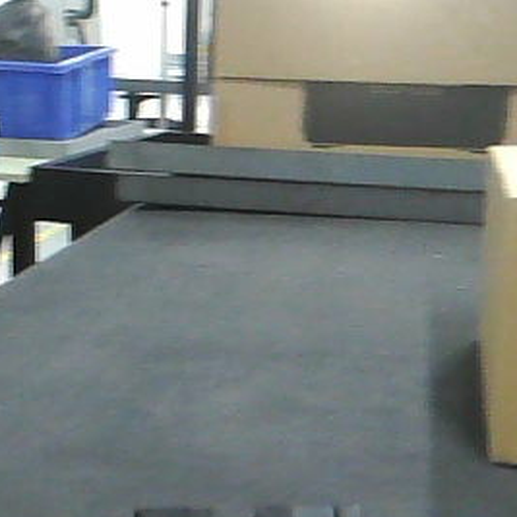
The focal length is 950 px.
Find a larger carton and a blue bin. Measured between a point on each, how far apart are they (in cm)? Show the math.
Larger carton: pixel (423, 62), depth ≈ 114.2 cm
Blue bin: pixel (39, 101), depth ≈ 188.9 cm
Difference across the image ≈ 61.0 cm
Depth difference = 188.9 - 114.2 = 74.7 cm
Distance = sqrt(difference across the image^2 + depth difference^2) = sqrt(61.0^2 + 74.7^2) = 96.4 cm
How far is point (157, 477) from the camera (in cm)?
51.1
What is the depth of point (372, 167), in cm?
115.5
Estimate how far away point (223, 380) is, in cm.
65.2
